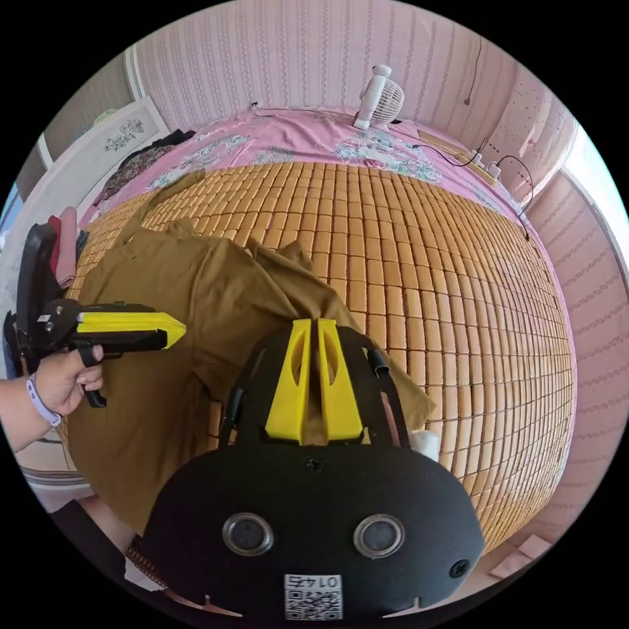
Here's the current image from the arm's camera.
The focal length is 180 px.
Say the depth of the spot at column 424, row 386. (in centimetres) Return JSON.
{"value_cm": 18}

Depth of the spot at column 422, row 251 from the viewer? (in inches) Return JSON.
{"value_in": 10}

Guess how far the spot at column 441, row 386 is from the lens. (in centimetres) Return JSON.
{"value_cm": 18}

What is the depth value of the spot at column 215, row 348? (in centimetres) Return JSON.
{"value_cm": 18}

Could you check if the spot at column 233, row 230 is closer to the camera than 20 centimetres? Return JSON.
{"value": false}

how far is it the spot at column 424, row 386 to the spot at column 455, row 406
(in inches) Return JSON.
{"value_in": 2}

